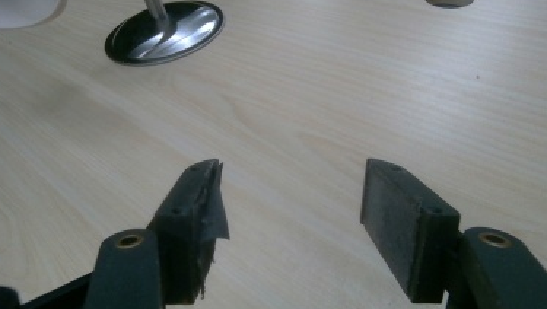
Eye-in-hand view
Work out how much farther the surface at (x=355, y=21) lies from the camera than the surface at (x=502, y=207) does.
157 millimeters.
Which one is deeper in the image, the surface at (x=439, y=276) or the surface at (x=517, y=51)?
The surface at (x=517, y=51).
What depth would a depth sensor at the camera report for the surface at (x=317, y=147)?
237 millimeters.
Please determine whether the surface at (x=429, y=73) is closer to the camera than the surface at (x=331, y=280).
Nope.
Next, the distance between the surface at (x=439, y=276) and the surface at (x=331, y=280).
111 millimeters.
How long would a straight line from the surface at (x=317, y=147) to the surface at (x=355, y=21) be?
187 millimeters.
